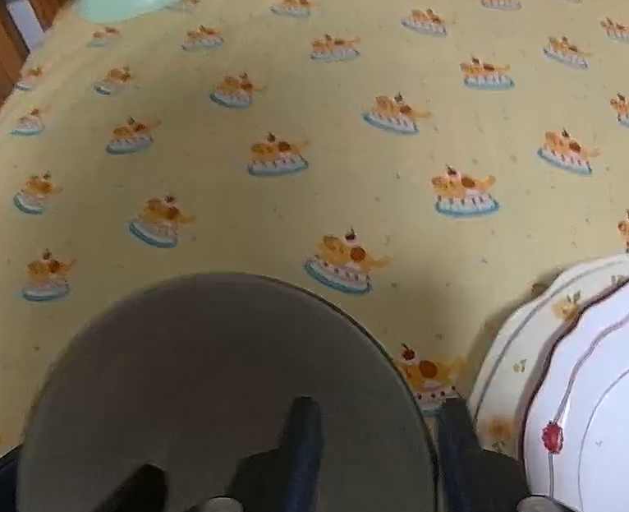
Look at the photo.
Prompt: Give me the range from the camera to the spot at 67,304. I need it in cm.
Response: approx. 27.7 cm

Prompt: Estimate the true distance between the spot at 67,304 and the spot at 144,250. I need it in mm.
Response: approx. 58 mm

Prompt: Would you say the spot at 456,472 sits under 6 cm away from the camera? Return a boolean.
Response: false

